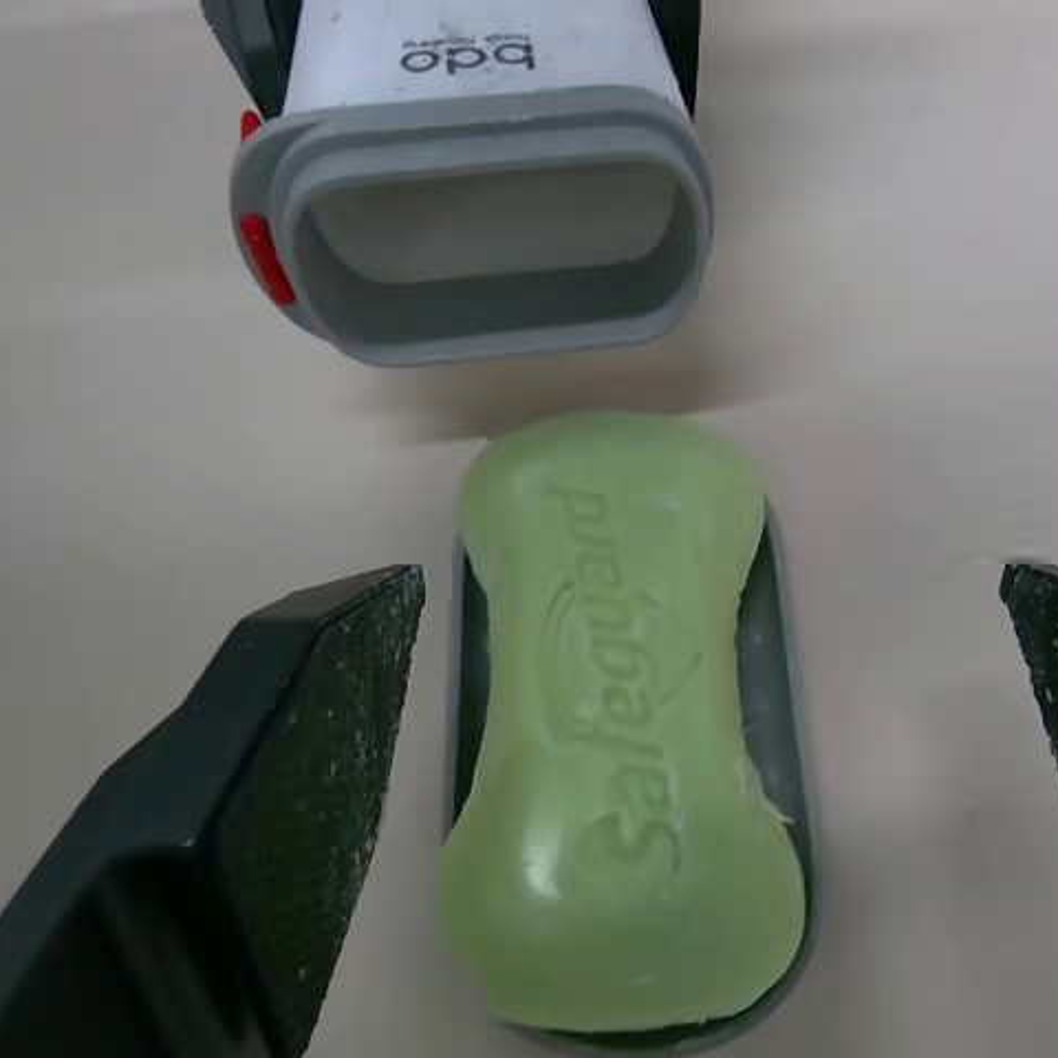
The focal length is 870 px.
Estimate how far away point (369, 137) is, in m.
0.110
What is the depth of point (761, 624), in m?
0.145
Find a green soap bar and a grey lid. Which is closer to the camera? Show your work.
Green soap bar: pixel (624, 882), depth: about 10.1 cm
Grey lid: pixel (624, 281), depth: about 13.7 cm
Comparison: 10.1 < 13.7
Closer to the camera: green soap bar
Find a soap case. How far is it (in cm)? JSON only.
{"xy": [776, 739], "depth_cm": 13.5}
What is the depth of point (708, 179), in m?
0.121
